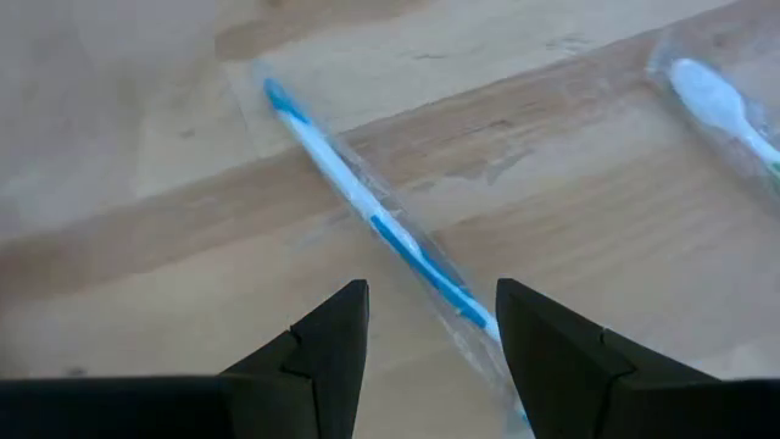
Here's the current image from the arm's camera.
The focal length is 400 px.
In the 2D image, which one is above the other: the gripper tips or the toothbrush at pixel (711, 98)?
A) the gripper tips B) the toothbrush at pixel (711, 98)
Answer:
B) the toothbrush at pixel (711, 98)
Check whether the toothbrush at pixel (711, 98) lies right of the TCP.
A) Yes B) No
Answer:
A) Yes
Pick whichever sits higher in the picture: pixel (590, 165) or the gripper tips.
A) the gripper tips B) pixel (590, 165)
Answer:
B) pixel (590, 165)
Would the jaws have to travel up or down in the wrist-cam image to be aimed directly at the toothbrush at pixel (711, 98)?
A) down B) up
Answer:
B) up
